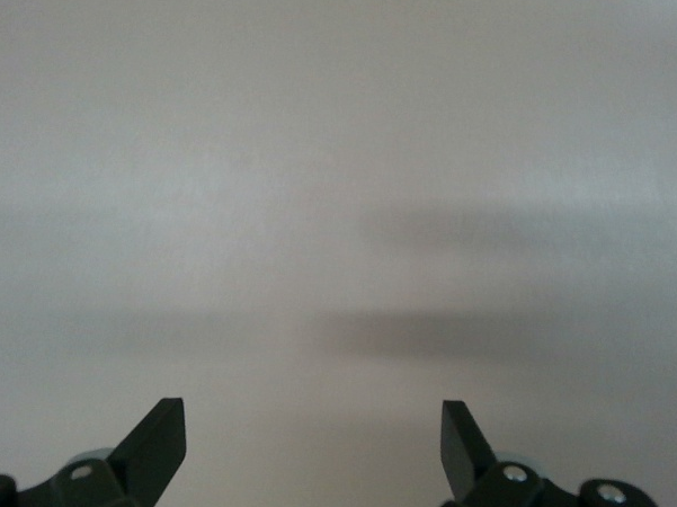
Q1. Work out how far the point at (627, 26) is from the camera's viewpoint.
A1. 308 mm

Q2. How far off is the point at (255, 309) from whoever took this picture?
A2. 337 mm

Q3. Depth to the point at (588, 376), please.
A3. 326 mm

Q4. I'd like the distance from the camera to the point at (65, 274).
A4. 342 mm

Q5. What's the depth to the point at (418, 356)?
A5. 332 mm

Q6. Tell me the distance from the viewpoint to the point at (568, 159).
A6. 316 mm

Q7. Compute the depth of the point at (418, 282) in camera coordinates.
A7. 328 mm

